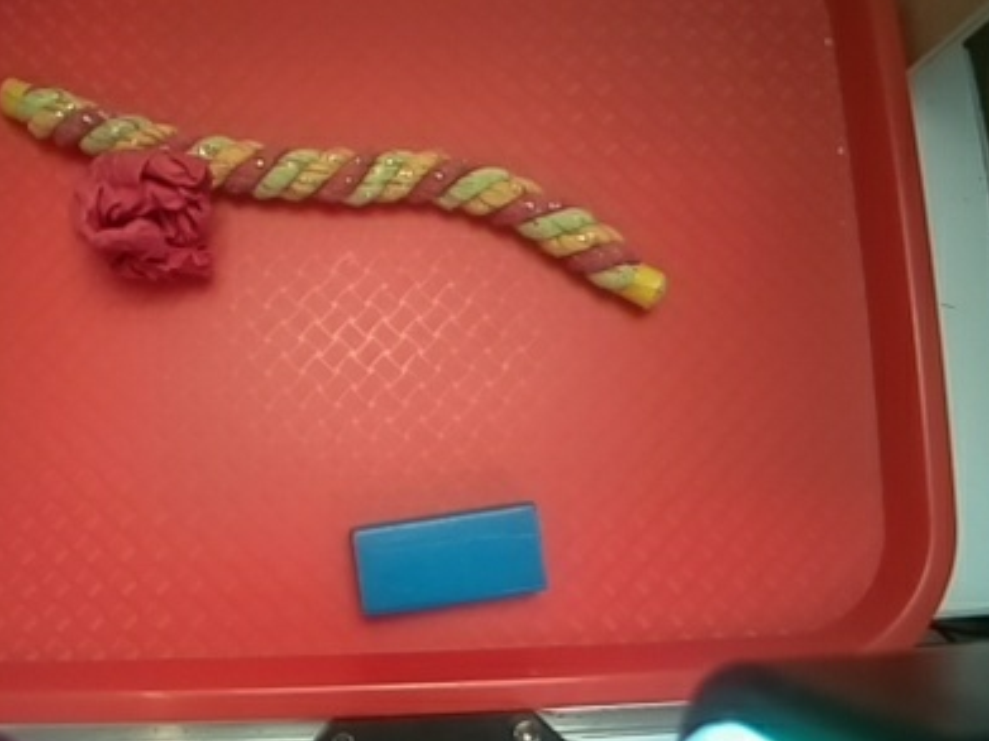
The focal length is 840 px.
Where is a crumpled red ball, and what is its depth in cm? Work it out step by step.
Pixel: (147, 218)
Opposite edges: (77, 217), (211, 217)
Span in the image = 211 - 77 = 134 px
Real span ≈ 4.1 cm
Depth = focal length × real span / span in the image = 840 × 4.1 / 134 = 25.7 cm
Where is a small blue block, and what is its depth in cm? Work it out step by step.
Pixel: (451, 560)
Opposite edges: (358, 574), (543, 547)
Span in the image = √((543 - 358)² + (574 - 547)²) = 187 px
Real span ≈ 6.2 cm
Depth = focal length × real span / span in the image = 840 × 6.2 / 187 = 27.9 cm
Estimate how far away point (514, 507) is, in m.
0.277
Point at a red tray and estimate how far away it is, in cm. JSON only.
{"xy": [368, 656], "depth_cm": 28.4}
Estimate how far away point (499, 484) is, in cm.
28.9
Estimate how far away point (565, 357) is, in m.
0.292
